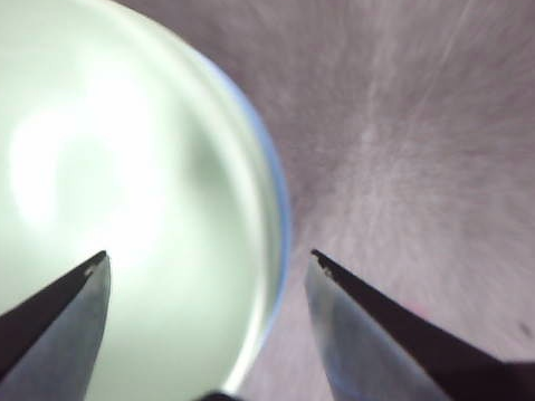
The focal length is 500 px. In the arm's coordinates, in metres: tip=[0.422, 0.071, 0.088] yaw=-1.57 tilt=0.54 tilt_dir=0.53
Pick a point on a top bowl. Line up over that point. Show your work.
Top bowl: at (34, 129)
Spot straight below the gripper: (245, 252)
Gap right in the picture ≈ -0.091 m
Gap up in the picture ≈ 0.047 m
Picture right, in the arm's axes = (cos(yaw), sin(yaw)) = (cos(-1.57), sin(-1.57)) = (0.001, -1.000)
Picture up, in the arm's axes = (-sin(yaw), cos(yaw)) = (1.000, 0.001)
Move = gap right × picture right + gap up × picture up = -0.091 × (0.001, -1.000) + 0.047 × (1.000, 0.001) = (0.047, 0.091) m
Goal = tip + move = (0.422, 0.071) + (0.047, 0.091) = (0.469, 0.162) m
Distance to move = √(0.047² + 0.091²) = 0.102 m
Lined up before moving (within 0.02 m)? 0.102 ≥ 0.02, so no
